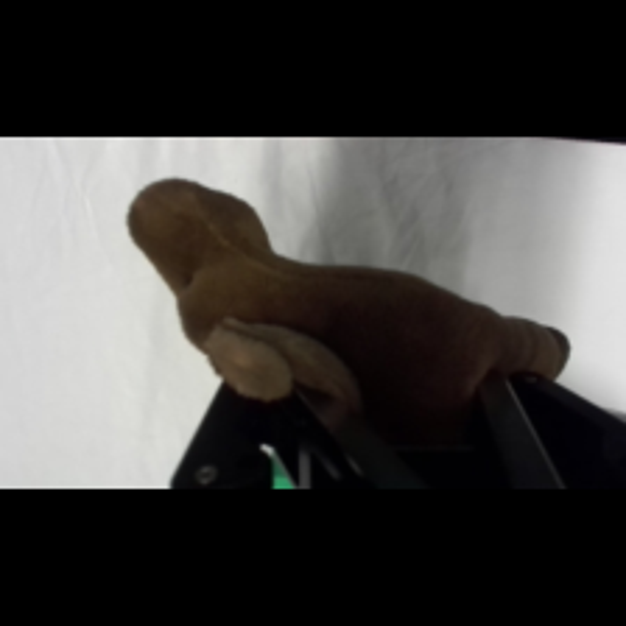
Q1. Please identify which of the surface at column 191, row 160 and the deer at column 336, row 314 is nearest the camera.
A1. deer at column 336, row 314

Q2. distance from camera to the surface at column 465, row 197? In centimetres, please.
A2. 29

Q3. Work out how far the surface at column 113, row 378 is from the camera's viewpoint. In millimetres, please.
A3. 308

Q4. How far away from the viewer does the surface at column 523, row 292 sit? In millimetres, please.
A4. 295

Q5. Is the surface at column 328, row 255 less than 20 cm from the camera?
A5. No

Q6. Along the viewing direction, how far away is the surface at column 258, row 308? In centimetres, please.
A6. 11

